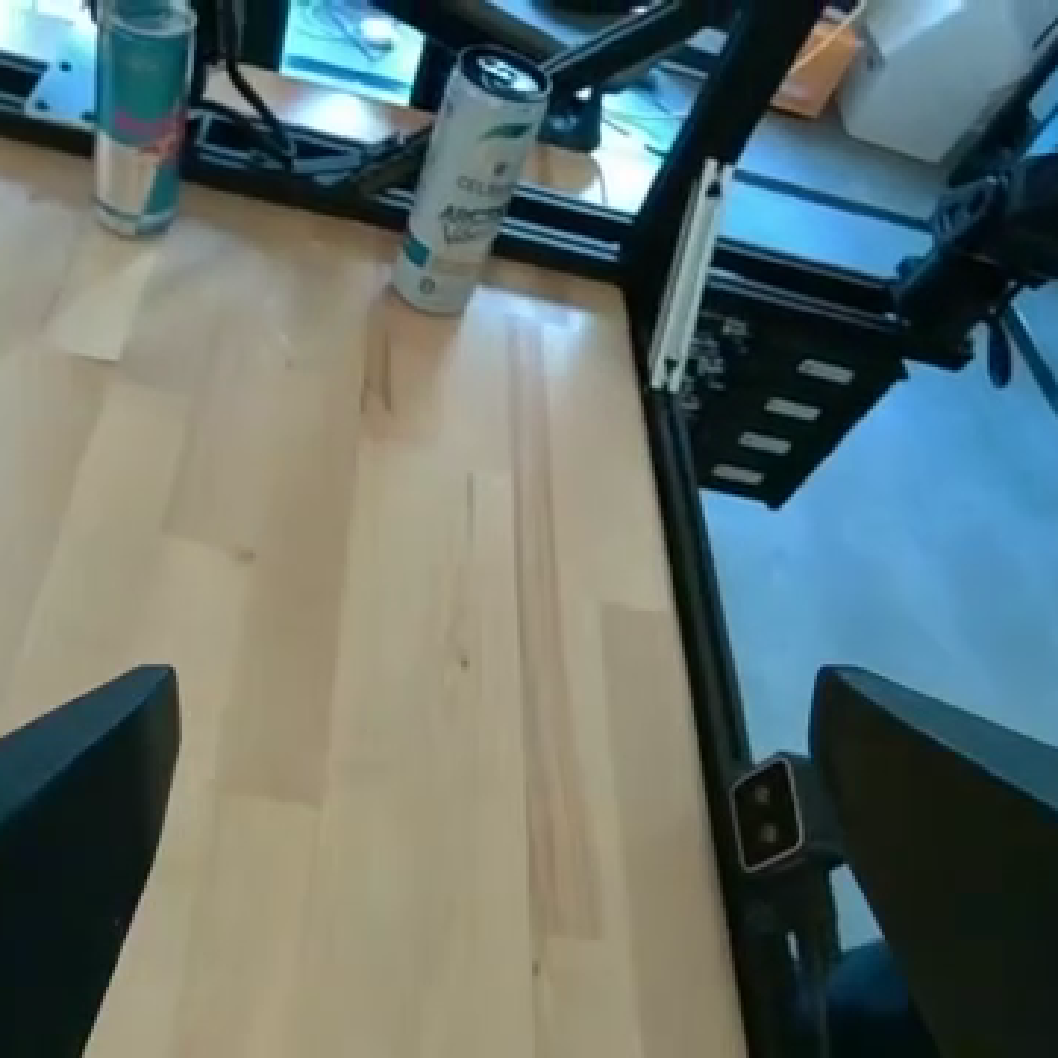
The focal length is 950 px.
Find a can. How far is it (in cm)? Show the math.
Location: (492, 107)
Endpoints: (424, 165), (510, 196)
Size in pixels = √((510 - 424)² + (196 - 165)²) = 91 px
Actual size ≈ 5.4 cm
Distance = focal length · actual size / size in pixels = 950 · 5.4 / 91 = 56.4 cm
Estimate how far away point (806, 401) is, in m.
0.772
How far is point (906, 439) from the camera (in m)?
2.126
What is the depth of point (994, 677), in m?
1.743
